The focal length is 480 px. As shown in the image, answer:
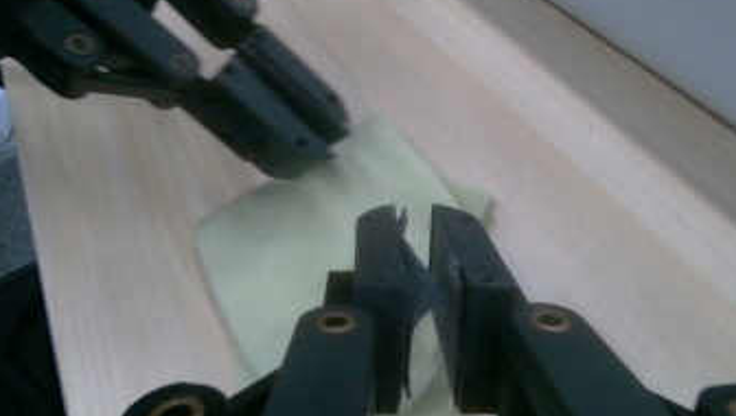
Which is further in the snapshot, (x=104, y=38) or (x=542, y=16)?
(x=542, y=16)

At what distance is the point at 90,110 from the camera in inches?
8.86

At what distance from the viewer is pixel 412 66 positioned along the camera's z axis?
0.709ft

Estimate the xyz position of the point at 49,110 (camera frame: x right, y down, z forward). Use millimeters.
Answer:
(-154, -47, 229)

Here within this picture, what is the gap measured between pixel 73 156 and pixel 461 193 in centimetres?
16.9

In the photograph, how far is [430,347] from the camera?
0.14m

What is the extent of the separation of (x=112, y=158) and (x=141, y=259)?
0.06m

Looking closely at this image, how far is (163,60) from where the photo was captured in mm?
116

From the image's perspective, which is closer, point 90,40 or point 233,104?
point 90,40

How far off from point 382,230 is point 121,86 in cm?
7.9

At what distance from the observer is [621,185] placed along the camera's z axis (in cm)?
17.0

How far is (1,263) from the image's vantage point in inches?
41.17

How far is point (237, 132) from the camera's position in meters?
0.14

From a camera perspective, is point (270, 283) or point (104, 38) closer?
point (104, 38)

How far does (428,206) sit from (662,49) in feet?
0.35

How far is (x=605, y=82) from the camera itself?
0.647 feet

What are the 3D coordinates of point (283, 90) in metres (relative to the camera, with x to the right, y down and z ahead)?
(-0.025, -0.035, 0.142)

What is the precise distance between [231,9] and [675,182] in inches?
6.26

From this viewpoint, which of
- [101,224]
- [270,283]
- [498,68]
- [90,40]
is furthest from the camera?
[498,68]

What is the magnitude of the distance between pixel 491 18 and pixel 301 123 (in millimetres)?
136

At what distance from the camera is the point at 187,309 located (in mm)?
164

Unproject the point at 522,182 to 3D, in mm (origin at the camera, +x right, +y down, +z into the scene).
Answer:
(57, -9, 176)

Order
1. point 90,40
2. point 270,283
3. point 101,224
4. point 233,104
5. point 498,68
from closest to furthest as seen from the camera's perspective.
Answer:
point 90,40
point 233,104
point 270,283
point 101,224
point 498,68
